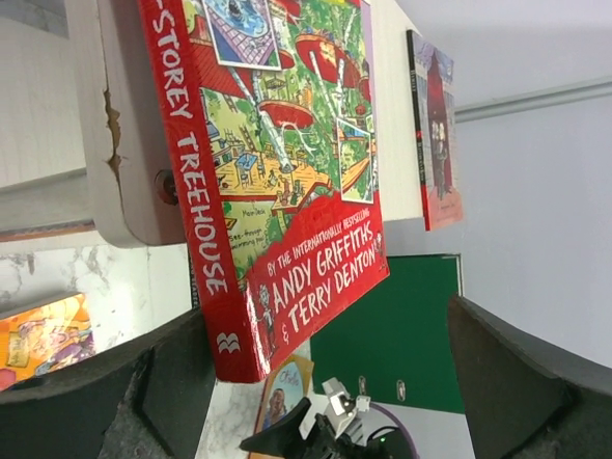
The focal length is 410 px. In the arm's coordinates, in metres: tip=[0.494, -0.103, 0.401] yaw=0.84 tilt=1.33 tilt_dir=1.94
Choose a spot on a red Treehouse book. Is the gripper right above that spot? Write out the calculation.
Red Treehouse book: at (263, 82)
Where the gripper would land: (313, 301)
Offset right in the image ≈ -0.033 m
Offset up in the image ≈ 0.073 m
Image right, in the arm's axes = (cos(yaw), sin(yaw)) = (cos(0.84), sin(0.84)) = (0.667, 0.745)
Image up, in the arm's axes = (-sin(yaw), cos(yaw)) = (-0.745, 0.667)
Move = offset right * image right + offset up * image up = -0.033 * (0.667, 0.745) + 0.073 * (-0.745, 0.667) = (-0.076, 0.024) m
Target = tip + move = (0.494, -0.103) + (-0.076, 0.024) = (0.418, -0.079) m
Length of the move = sqrt((-0.076)^2 + 0.024^2) = 0.080 m
Lined up (within 0.02 m)? 0.080 >= 0.02, so no
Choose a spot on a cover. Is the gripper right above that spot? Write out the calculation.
Cover: at (432, 68)
Where the gripper would land: (313, 301)
Offset right in the image ≈ 0.260 m
Offset up in the image ≈ 0.256 m
Image right, in the arm's axes = (cos(yaw), sin(yaw)) = (cos(0.84), sin(0.84)) = (0.667, 0.745)
Image up, in the arm's axes = (-sin(yaw), cos(yaw)) = (-0.745, 0.667)
Move = offset right * image right + offset up * image up = 0.260 * (0.667, 0.745) + 0.256 * (-0.745, 0.667) = (-0.017, 0.364) m
Target = tip + move = (0.494, -0.103) + (-0.017, 0.364) = (0.477, 0.261) m
Length of the move = sqrt((-0.017)^2 + 0.364^2) = 0.364 m
Lined up (within 0.02 m)? 0.364 >= 0.02, so no
